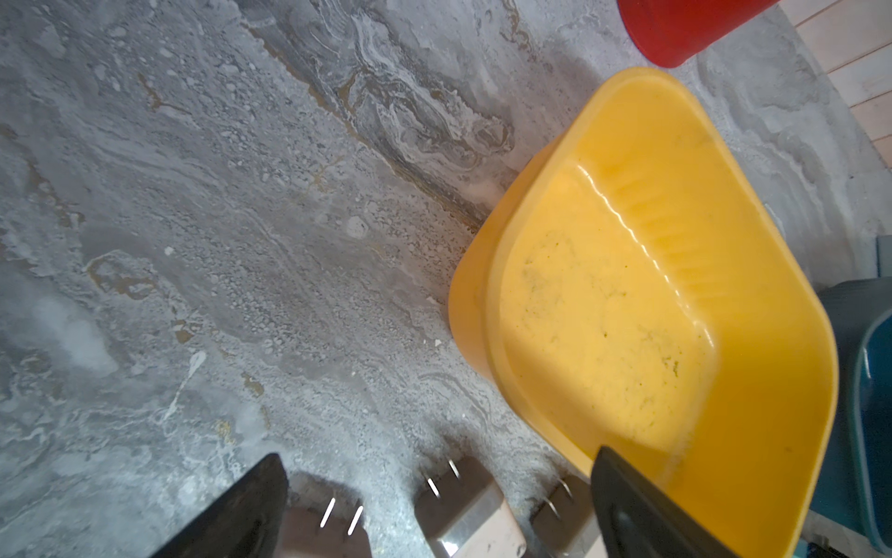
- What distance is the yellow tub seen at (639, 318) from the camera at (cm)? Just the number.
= 21.7
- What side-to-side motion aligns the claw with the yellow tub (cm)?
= right 14.0
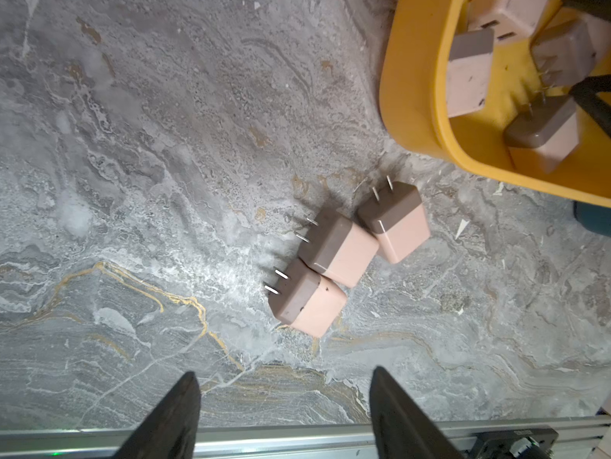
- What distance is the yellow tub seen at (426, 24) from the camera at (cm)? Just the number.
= 12.9
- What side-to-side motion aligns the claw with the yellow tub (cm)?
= right 7.1
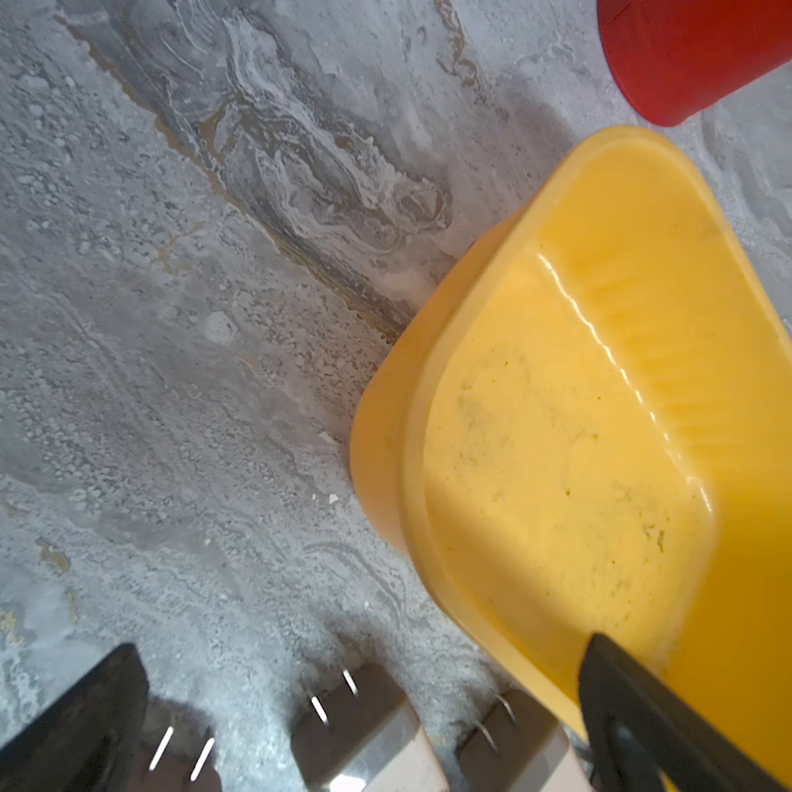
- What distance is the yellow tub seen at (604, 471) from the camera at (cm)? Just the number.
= 21.9
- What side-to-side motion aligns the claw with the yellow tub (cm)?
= right 12.0
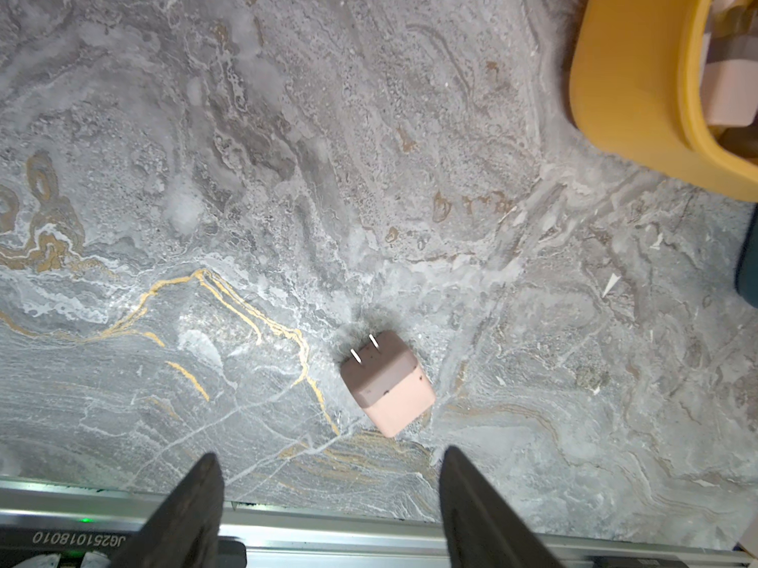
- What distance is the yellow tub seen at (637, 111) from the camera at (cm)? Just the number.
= 15.7
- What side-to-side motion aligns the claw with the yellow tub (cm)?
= right 14.0
